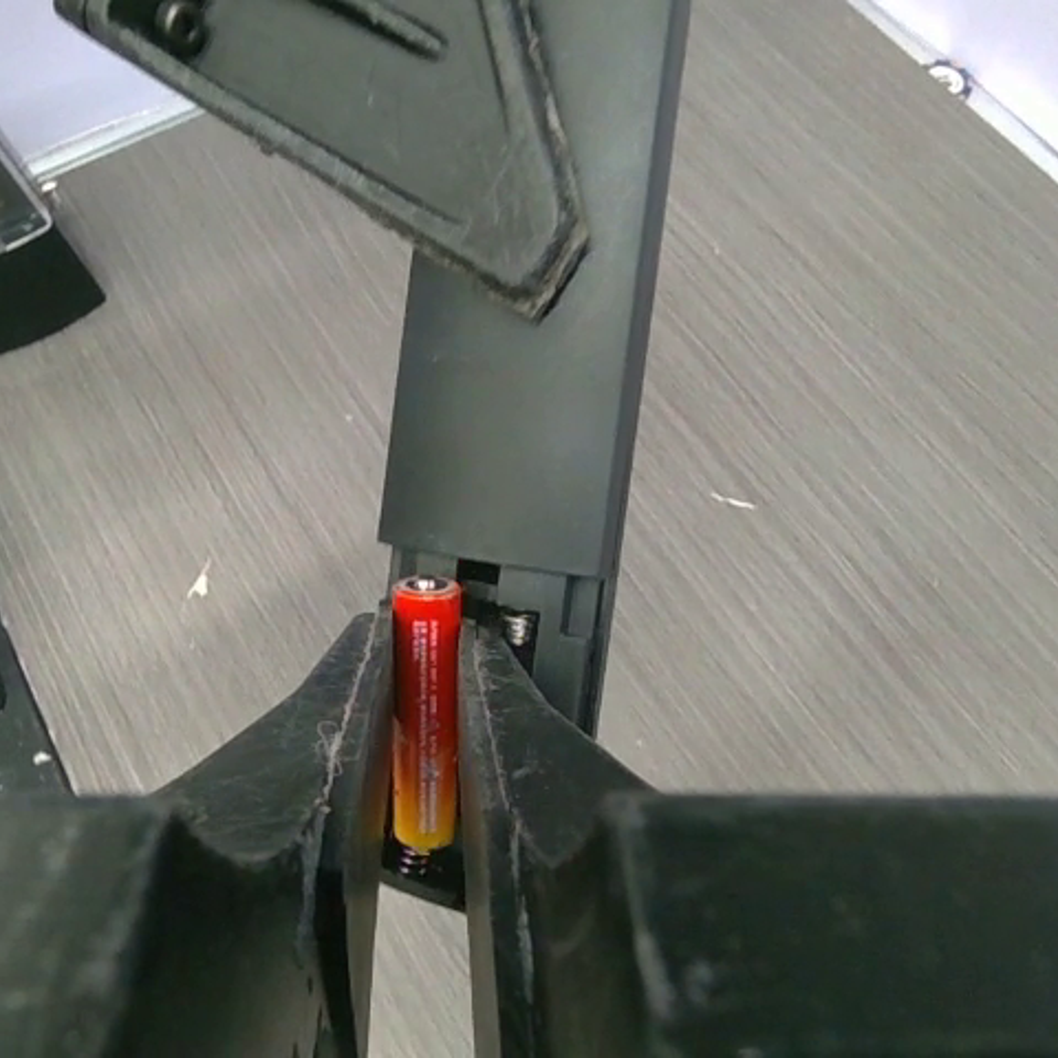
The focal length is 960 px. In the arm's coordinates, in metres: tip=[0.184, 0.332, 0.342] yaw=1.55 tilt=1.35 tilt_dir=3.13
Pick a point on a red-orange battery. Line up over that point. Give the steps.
Red-orange battery: pixel (426, 596)
Spot straight below the gripper: (422, 639)
Gap right in the image ≈ 0.001 m
Gap up in the image ≈ 0.002 m
Image right, in the arm's axes = (cos(yaw), sin(yaw)) = (cos(1.55), sin(1.55)) = (0.021, 1.000)
Image up, in the arm's axes = (-sin(yaw), cos(yaw)) = (-1.000, 0.021)
Move = gap right × image right + gap up × image up = 0.001 × (0.021, 1.000) + 0.002 × (-1.000, 0.021) = (-0.002, 0.001) m
New position = tip + move = (0.184, 0.332) + (-0.002, 0.001) = (0.182, 0.333) m
Length of the move = √((-0.002)² + 0.001²) = 0.002 m
Already lined up (within 0.02 m)? 0.002 < 0.02, so yes
